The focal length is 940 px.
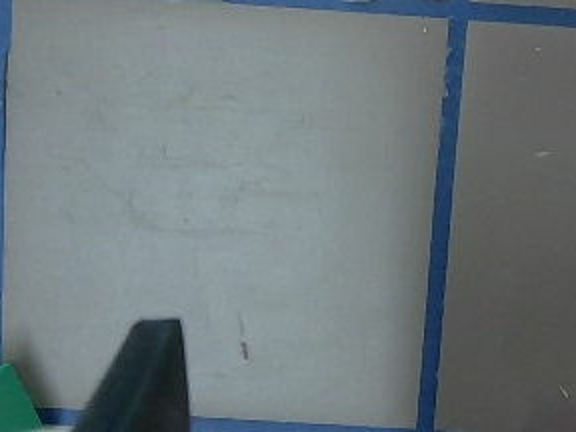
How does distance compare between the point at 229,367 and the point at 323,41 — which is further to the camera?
the point at 229,367

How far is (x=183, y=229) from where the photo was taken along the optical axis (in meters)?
0.510

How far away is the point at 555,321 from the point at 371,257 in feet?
0.346

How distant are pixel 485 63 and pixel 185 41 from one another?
0.156 meters

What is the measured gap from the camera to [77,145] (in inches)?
19.90

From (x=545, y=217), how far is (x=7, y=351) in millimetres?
298

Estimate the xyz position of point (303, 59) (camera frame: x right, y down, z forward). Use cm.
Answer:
(0.7, -8.1, 48.3)

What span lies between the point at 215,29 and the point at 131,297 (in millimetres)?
151

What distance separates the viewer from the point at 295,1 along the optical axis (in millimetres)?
476

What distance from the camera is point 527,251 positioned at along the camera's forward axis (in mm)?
494

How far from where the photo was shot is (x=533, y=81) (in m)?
0.473

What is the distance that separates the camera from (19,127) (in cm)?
50.6

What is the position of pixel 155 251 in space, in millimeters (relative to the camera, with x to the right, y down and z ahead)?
(-70, 18, 515)

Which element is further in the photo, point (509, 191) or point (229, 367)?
point (229, 367)

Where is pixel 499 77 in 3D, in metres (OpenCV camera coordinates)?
(0.109, -0.072, 0.475)

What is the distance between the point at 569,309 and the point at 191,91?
23.2cm

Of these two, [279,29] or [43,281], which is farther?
[43,281]

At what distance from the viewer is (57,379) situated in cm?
53.6

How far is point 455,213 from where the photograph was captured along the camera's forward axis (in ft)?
1.619

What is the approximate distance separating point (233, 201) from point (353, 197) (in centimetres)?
6.3

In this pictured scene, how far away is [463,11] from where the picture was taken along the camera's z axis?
46.9 centimetres
